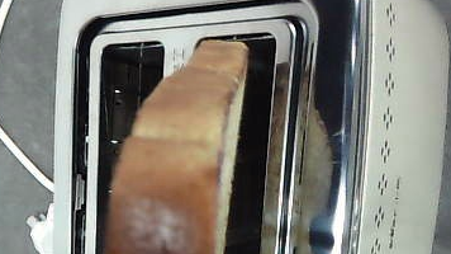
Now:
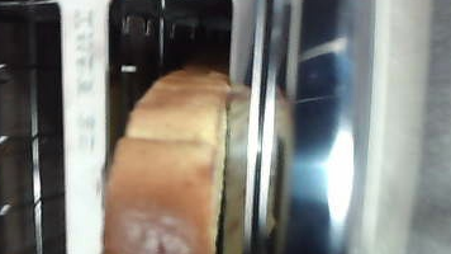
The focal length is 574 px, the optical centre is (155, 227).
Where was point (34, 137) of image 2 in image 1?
hidden
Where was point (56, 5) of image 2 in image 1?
[160, 47]
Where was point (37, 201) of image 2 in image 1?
hidden
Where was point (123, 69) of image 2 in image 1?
hidden
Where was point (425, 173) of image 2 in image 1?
[450, 196]
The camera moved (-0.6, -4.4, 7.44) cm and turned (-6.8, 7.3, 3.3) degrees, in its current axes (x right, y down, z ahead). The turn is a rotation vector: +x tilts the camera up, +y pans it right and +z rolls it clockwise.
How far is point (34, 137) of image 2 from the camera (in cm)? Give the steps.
Match in image 1: hidden, so can't triangulate
Estimated depth: about 21.9 cm
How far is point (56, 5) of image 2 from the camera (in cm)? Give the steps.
Match in image 1: (160, 47)
Lens distortion: small
Corrected for the turn = (160, 47) rotated by (6.8, -7.3, -3.3) degrees = (72, -31)
Parallax in y = -31 - 5 = -36 px
Pixels from centre = -31 - 227 = -258 px
Depth = (focal length * move down - pixels from centre * move ahead) / parallax = (574 * (-4.4) - (-258) * 7.44) / (-36) = (-2525.6 - (-1919.52)) / (-36) = -606.08 / (-36) = 16.8 cm
